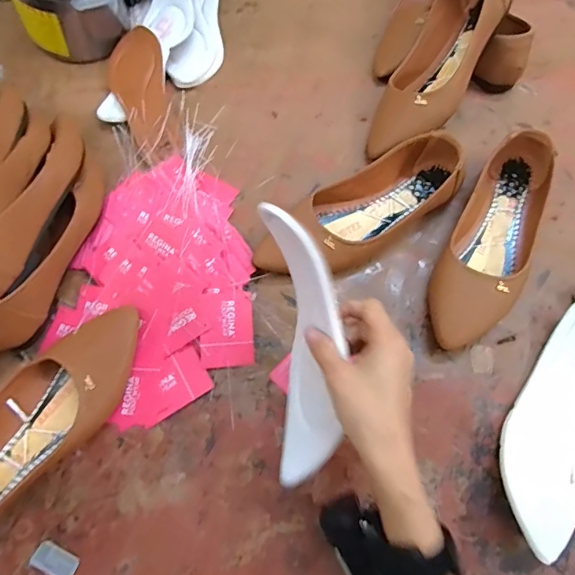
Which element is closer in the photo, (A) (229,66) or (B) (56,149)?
(B) (56,149)

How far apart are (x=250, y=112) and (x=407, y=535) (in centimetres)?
46.9

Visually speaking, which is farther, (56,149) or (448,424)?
(56,149)

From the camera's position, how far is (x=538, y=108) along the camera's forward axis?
0.550m

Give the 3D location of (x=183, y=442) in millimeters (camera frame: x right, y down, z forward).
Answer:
(-98, 147, 444)

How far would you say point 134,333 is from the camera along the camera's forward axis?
0.452m

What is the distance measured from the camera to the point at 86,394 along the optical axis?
16.93 inches

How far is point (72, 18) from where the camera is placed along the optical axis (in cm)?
56.9

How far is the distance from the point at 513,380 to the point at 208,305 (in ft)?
1.025

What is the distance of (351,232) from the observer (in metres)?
0.500

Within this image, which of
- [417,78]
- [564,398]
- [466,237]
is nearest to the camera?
[564,398]

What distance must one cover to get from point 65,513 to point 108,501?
39mm

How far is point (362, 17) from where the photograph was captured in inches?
24.66

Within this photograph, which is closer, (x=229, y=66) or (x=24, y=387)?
(x=24, y=387)

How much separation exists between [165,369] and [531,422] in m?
0.354

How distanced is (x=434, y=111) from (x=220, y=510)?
0.461 metres

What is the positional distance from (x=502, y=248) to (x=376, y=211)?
0.466 ft

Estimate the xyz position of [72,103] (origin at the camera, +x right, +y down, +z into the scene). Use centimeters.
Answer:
(-27.5, -23.6, 57.3)

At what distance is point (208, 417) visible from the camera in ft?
1.479

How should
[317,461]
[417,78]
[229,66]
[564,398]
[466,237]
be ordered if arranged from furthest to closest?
[229,66] → [417,78] → [466,237] → [564,398] → [317,461]

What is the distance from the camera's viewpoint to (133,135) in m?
0.527

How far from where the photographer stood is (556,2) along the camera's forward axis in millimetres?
630

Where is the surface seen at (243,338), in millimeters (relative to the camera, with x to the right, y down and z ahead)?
(-44, 52, 468)
